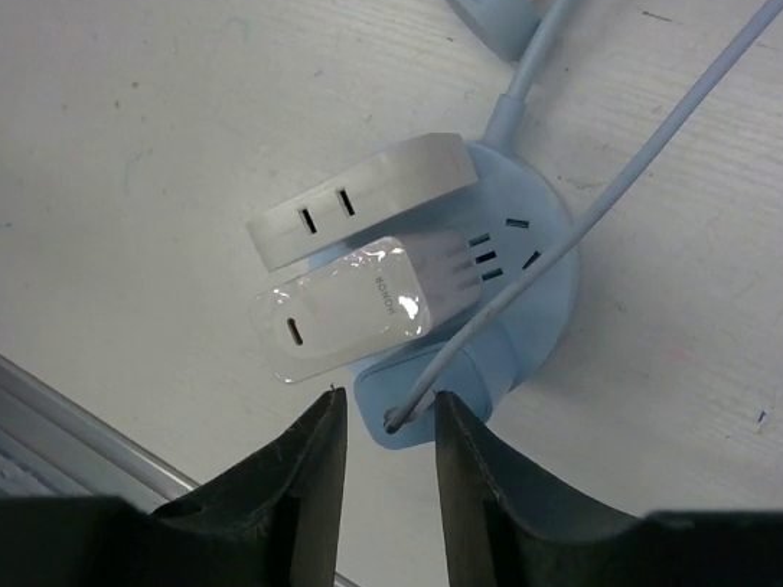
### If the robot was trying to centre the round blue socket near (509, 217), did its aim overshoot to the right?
no

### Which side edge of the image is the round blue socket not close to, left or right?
left

